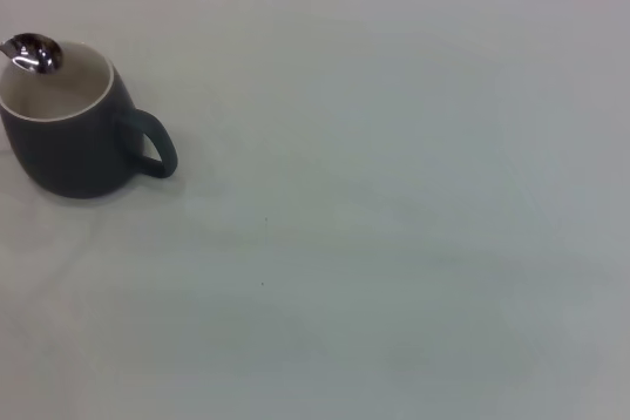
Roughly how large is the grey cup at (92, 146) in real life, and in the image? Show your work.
Real size ≈ 9.5 cm
Edges: (60, 70), (112, 192)
Size in pixels = sqrt((112 - 60)^2 + (192 - 70)^2) = 133 px
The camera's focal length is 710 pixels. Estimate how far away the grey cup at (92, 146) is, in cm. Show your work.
Distance = focal length * real size / size in pixels = 710 * 9.5 / 133 = 50.7 cm
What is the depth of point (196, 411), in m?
0.48
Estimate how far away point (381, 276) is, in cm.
53.3
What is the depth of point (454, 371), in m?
0.50
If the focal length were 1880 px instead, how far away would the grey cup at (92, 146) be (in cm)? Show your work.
Distance = focal length * real size / size in pixels = 1880 * 9.5 / 133 = 134.3 cm
